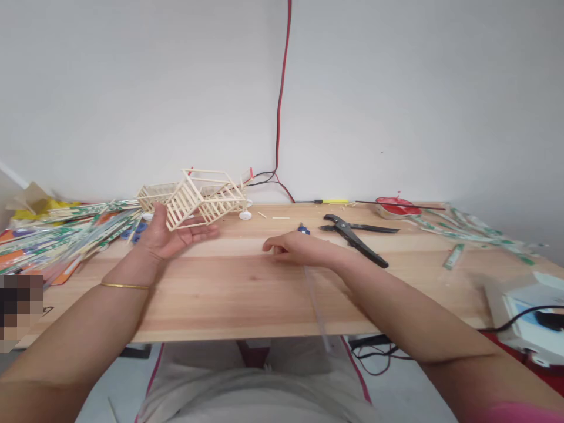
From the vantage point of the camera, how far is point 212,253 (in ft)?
1.195

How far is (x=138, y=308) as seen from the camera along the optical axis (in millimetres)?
230

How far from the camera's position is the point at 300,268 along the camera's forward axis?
14.49 inches

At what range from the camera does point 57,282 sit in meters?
0.256

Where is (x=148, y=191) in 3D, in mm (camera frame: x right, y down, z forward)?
(-340, -67, 418)

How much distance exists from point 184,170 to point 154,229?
5.52 inches

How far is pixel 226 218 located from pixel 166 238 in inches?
7.88

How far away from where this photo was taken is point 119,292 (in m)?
0.219

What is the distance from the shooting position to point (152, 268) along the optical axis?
0.266m

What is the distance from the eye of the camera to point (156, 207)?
0.856 feet

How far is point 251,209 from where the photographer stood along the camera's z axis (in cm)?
51.8

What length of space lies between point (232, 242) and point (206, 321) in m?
0.187

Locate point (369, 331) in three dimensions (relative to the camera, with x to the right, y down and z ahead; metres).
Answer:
(0.126, 0.236, 0.310)

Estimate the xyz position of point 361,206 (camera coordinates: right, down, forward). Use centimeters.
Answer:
(22.6, -1.8, 61.2)

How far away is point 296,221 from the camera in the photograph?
0.501 metres
